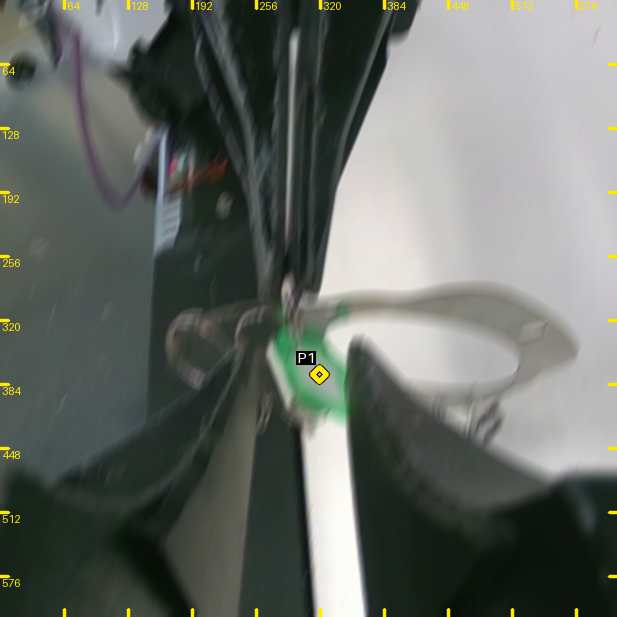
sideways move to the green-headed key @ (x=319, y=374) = right: 0.5 cm
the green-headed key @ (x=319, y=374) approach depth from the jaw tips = 1.1 cm
